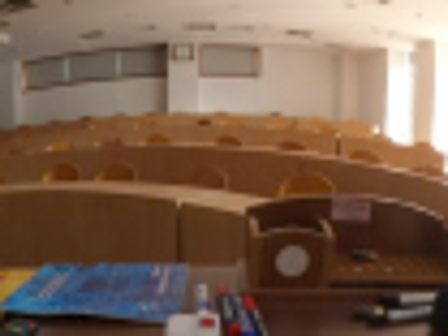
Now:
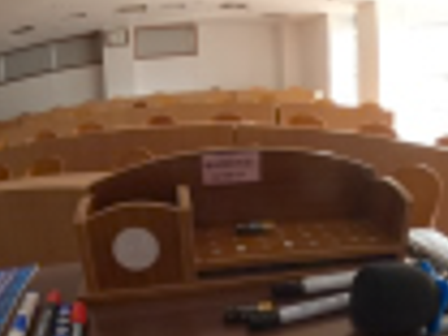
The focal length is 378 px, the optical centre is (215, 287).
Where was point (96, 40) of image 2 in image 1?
[162, 53]
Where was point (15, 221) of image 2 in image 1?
[91, 222]
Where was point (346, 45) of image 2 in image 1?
[403, 81]
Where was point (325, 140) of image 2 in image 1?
[389, 181]
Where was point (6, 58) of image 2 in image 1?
[71, 59]
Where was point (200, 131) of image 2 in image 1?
[268, 157]
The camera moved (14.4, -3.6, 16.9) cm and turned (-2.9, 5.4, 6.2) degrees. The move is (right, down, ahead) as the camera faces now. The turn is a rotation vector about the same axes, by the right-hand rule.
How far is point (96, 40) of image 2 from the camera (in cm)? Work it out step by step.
Same point in image 1: (162, 53)
Lens distortion: too large to triangulate
Estimated depth ≈ 561.1 cm
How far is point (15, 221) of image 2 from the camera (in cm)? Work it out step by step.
Same point in image 1: (91, 222)
Lens distortion: too large to triangulate
Estimated depth ≈ 192.1 cm
